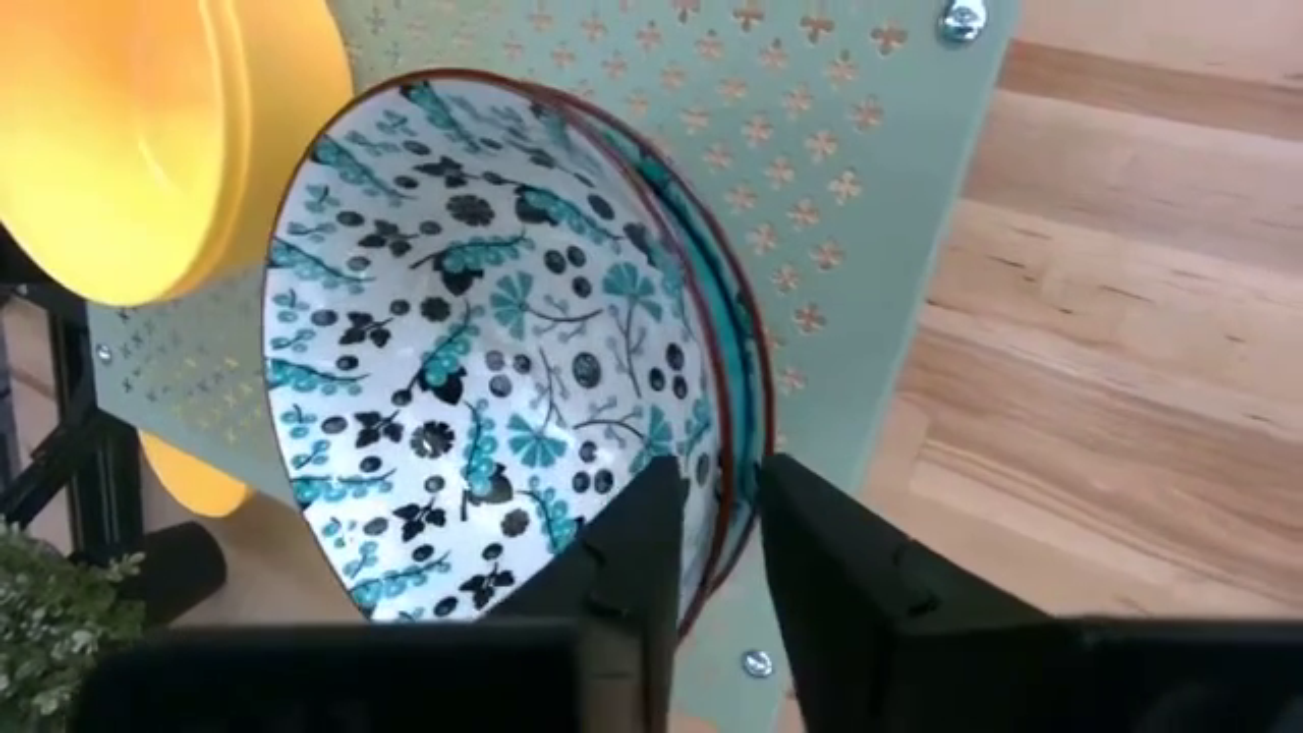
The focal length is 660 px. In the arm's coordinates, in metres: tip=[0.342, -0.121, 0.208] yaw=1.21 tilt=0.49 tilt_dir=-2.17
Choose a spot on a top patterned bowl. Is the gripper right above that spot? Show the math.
Top patterned bowl: at (491, 353)
Spot straight below the gripper: (726, 479)
Offset right in the image ≈ -0.080 m
Offset up in the image ≈ 0.006 m
Image right, in the arm's axes = (cos(yaw), sin(yaw)) = (cos(1.21), sin(1.21)) = (0.353, 0.936)
Image up, in the arm's axes = (-sin(yaw), cos(yaw)) = (-0.936, 0.353)
Move = offset right · image right + offset up · image up = -0.080 · (0.353, 0.936) + 0.006 · (-0.936, 0.353) = (-0.034, -0.073) m
Target = tip + move = (0.342, -0.121) + (-0.034, -0.073) = (0.308, -0.194) m
Length of the move = √((-0.034)² + (-0.073)²) = 0.081 m
Lined up (within 0.02 m)? 0.081 ≥ 0.02, so no
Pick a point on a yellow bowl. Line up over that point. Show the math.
Yellow bowl: at (170, 94)
Spot straight below the gripper: (726, 479)
Offset right in the image ≈ -0.211 m
Offset up in the image ≈ 0.080 m
Image right, in the arm's axes = (cos(yaw), sin(yaw)) = (cos(1.21), sin(1.21)) = (0.353, 0.936)
Image up, in the arm's axes = (-sin(yaw), cos(yaw)) = (-0.936, 0.353)
Move = offset right · image right + offset up · image up = -0.211 · (0.353, 0.936) + 0.080 · (-0.936, 0.353) = (-0.149, -0.169) m
Target = tip + move = (0.342, -0.121) + (-0.149, -0.169) = (0.193, -0.290) m
Length of the move = √((-0.149)² + (-0.169)²) = 0.225 m
Lined up before the move (within 0.02 m)? 0.225 ≥ 0.02, so no
